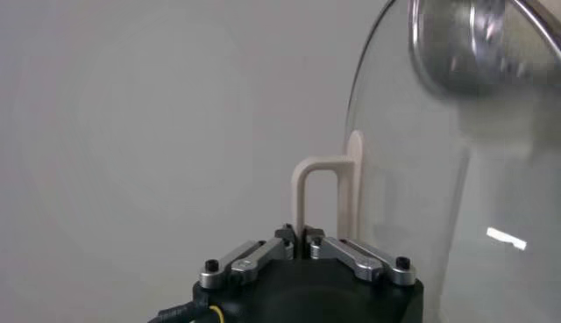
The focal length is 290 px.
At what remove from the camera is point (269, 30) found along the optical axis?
0.494m

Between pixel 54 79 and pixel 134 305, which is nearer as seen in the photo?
pixel 54 79

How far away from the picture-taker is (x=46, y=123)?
53.3cm

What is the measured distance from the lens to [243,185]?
1.824 feet

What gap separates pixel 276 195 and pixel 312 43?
11.16 inches

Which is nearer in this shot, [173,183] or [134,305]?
[173,183]

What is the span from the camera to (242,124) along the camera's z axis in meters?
0.530

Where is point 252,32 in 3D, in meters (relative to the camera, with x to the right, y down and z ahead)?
(-0.053, -0.226, 0.495)

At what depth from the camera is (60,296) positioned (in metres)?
0.609

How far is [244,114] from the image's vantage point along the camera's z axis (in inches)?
20.72

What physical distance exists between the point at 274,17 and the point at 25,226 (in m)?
0.634

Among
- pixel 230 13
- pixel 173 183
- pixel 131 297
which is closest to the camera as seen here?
pixel 230 13

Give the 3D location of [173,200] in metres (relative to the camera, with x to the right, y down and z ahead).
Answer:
(-0.216, 0.071, 0.564)

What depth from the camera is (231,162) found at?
0.546m

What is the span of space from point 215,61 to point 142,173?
0.833 feet

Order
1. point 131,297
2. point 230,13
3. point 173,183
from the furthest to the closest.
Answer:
1. point 131,297
2. point 173,183
3. point 230,13

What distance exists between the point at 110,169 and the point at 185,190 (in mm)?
148

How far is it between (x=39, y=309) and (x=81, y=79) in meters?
0.504

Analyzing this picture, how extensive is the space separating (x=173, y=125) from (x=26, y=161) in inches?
11.75

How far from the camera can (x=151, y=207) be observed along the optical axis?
567 millimetres

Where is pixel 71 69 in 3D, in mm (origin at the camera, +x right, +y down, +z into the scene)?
(-382, -170, 513)

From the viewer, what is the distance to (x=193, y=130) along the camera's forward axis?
53.3cm

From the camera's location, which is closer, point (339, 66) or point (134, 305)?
point (339, 66)
